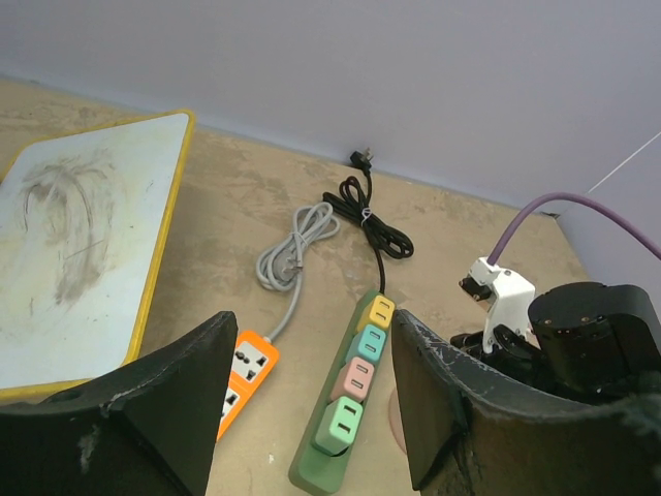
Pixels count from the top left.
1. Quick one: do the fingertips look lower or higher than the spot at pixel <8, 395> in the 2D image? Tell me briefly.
The fingertips are higher in the 2D image.
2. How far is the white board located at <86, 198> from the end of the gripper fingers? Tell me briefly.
Something like 32.8 cm.
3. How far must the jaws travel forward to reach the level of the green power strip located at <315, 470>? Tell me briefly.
1.9 cm forward.
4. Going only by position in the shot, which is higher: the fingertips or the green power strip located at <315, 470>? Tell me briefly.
The fingertips are higher in the shot.
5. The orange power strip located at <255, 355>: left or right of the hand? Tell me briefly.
Left!
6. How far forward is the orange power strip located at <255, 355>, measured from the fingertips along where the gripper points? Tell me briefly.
Approximately 11.9 cm.
